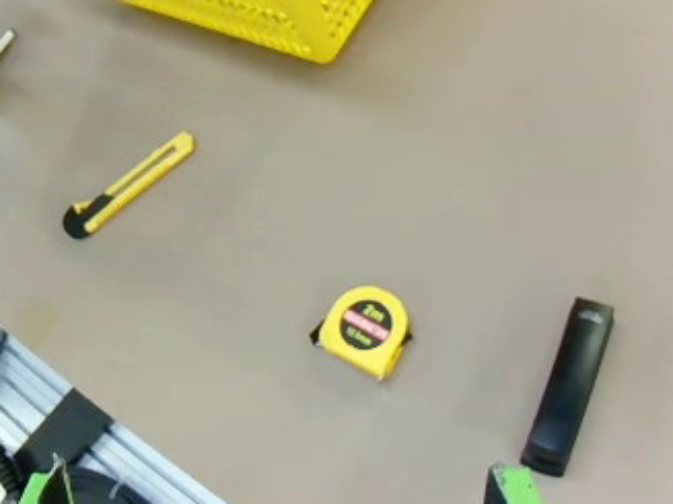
Prompt: Grasp planning: width of the tape measure at (367, 328)?
Response: around 2.4 inches

